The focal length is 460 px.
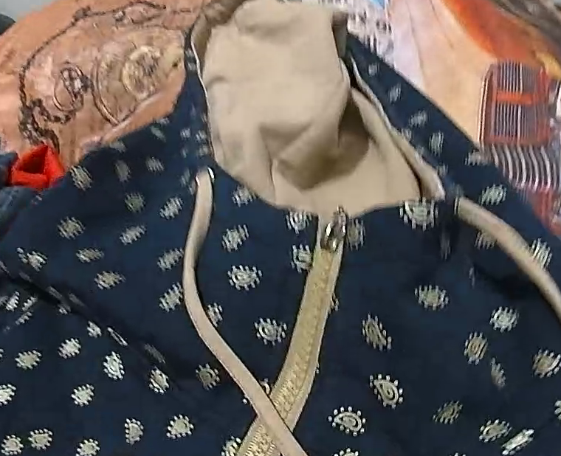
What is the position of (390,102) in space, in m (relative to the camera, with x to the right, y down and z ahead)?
(0.064, -0.079, 0.268)

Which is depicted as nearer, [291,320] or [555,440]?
[555,440]

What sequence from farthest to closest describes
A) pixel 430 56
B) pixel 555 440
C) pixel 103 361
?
pixel 430 56
pixel 103 361
pixel 555 440

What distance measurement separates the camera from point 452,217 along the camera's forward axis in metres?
0.146

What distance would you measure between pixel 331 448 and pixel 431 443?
34mm

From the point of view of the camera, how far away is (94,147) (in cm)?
45.5

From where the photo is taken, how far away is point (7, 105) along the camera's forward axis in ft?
1.466

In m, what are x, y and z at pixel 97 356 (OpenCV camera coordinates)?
(-0.086, 0.055, 0.194)

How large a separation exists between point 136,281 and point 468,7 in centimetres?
41.6

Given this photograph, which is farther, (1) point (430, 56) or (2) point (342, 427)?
(1) point (430, 56)

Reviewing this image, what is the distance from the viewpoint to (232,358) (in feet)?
0.531

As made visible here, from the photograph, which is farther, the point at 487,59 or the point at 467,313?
the point at 487,59

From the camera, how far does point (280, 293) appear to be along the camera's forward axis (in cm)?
17.2

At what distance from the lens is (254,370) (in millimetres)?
164

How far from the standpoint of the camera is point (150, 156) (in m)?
0.252

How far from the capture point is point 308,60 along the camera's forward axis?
0.808 ft

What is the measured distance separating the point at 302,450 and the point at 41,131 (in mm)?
457

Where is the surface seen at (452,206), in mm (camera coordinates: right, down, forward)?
(57, -9, 147)

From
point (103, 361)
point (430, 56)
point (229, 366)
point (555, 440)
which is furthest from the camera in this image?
point (430, 56)

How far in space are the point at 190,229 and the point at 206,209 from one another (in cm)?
1.2

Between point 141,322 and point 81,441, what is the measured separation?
0.061m

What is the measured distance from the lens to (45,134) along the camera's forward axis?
1.490 ft

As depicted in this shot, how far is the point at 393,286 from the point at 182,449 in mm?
99
